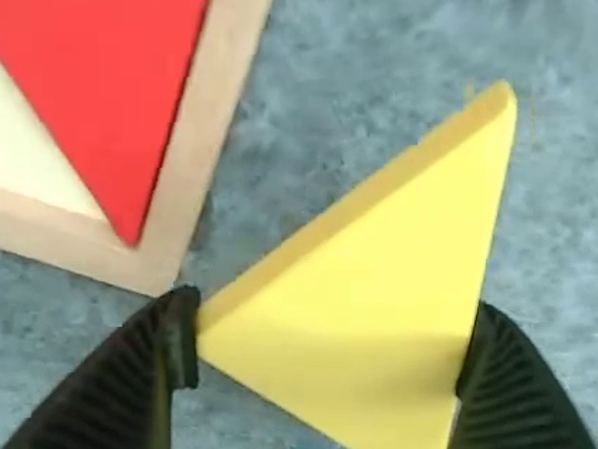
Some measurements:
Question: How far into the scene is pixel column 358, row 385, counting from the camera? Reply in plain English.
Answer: I'd estimate 12.0 centimeters.

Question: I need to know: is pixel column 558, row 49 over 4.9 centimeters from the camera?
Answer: Yep.

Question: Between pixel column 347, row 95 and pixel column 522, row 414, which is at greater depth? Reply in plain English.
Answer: Pixel column 347, row 95 is further.

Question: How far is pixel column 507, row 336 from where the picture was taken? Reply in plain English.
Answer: I'd say 11.1 centimeters.

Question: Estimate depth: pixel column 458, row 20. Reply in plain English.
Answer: It's about 11.6 centimeters away.

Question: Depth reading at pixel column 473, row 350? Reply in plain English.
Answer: Roughly 11.2 centimeters from the viewpoint.

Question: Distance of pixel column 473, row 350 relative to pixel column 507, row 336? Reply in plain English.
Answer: My estimate is 0.6 centimeters.

